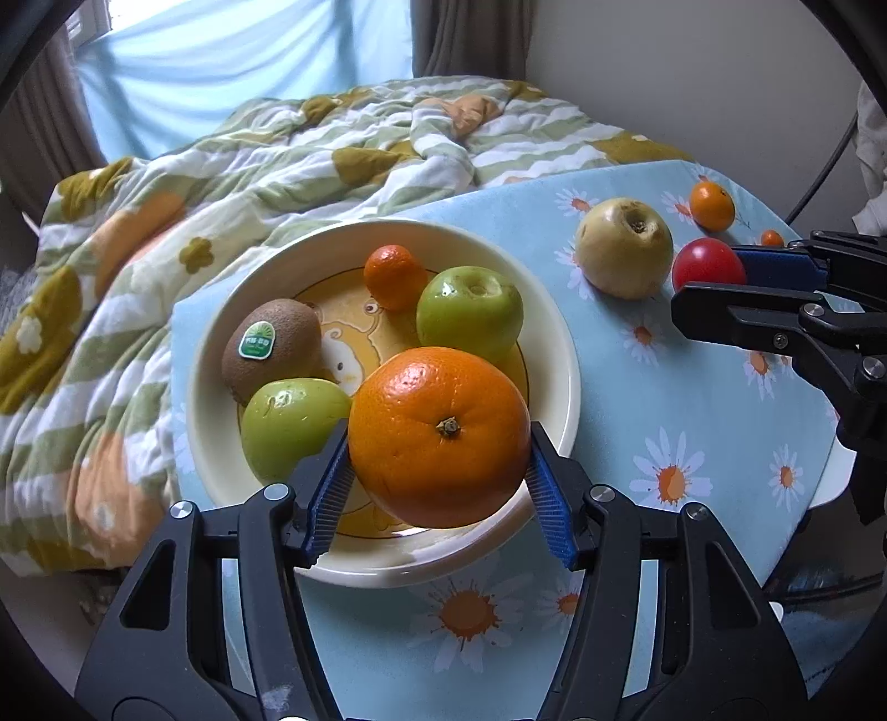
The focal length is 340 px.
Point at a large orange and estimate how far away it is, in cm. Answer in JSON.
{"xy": [438, 424], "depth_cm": 8.5}
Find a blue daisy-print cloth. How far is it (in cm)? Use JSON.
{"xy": [679, 421], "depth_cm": 17.1}
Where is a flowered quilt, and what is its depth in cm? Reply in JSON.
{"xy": [509, 136], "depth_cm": 71.9}
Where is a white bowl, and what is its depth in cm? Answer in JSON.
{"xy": [429, 554], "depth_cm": 11.5}
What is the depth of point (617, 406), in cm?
17.8
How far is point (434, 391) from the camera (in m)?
0.089
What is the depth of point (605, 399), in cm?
18.1
